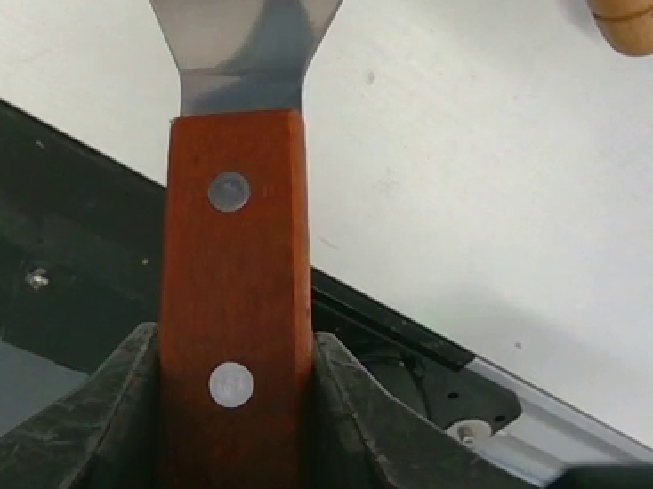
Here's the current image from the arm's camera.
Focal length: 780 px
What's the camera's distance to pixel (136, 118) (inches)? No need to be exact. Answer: 12 in.
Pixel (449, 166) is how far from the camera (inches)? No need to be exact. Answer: Around 14 in.
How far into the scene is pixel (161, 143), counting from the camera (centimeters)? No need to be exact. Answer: Its depth is about 33 cm.
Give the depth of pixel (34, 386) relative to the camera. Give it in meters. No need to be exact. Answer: Pixel (34, 386) sits about 0.41 m away.
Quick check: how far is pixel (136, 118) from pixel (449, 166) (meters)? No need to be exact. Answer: About 0.14 m apart.
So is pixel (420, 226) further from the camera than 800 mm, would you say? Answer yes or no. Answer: no
